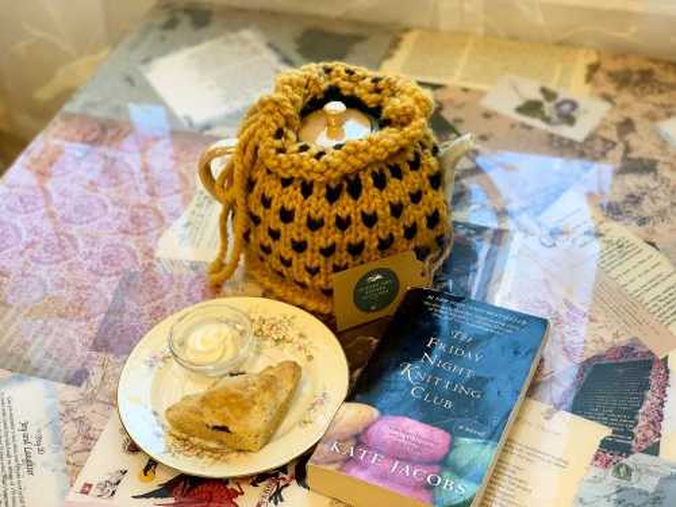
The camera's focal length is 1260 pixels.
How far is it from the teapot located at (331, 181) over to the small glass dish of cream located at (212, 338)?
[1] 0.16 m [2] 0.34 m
1
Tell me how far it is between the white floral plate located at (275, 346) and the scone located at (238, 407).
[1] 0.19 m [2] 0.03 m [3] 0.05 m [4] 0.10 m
4
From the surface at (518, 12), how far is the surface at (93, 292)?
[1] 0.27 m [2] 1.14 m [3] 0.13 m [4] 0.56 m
4
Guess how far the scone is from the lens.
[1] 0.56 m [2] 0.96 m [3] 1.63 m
2
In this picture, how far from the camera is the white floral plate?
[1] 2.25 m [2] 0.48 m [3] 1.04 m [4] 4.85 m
3
